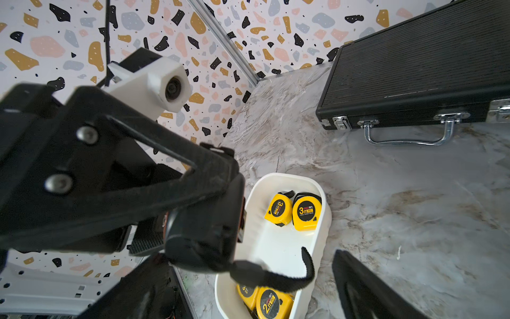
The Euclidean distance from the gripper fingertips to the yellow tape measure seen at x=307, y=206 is 25.4 centimeters.
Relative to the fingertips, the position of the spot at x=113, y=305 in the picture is lower.
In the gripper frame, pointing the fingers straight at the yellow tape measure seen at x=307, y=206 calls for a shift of 10.0 centimeters right and 13.1 centimeters down.
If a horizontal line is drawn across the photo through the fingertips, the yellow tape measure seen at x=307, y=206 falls above it.
